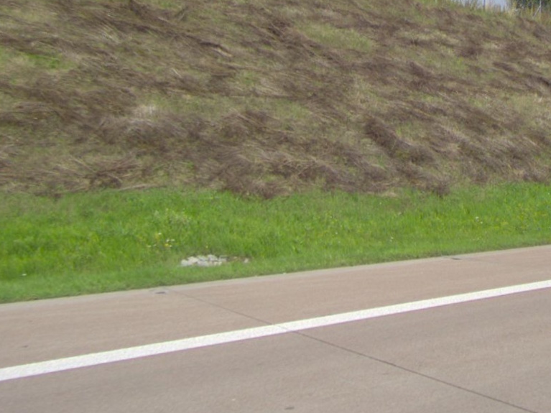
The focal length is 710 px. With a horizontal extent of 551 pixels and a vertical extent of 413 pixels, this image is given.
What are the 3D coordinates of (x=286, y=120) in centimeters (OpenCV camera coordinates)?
(31, -216, 1872)

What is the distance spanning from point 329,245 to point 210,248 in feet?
7.55

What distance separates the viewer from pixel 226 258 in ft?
35.3

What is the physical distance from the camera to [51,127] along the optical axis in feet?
49.6

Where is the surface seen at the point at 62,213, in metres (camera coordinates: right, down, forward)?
(-3.56, 0.10, 12.88)

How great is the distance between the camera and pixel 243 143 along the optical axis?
56.1 ft

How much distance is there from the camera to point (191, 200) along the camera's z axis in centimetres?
1436

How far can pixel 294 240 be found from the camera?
530 inches

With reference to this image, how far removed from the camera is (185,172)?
15.4m

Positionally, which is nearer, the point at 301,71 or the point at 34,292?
the point at 34,292

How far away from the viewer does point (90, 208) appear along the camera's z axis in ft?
43.4

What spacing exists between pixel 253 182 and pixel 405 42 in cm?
1369

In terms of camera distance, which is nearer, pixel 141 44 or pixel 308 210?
pixel 308 210

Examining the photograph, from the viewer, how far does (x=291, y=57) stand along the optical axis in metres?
22.1

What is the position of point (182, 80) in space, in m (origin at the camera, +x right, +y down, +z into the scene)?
(-2.30, -3.08, 18.50)

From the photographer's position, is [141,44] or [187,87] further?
[141,44]

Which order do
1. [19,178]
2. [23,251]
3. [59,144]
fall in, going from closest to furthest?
[23,251] < [19,178] < [59,144]

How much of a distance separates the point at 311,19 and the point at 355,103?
594cm

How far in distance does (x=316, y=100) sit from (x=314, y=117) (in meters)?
0.97

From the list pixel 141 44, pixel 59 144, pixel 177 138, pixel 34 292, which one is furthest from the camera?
pixel 141 44

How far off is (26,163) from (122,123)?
2.49 metres

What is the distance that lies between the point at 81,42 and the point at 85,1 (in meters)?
2.49

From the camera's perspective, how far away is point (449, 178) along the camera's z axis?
19.1m
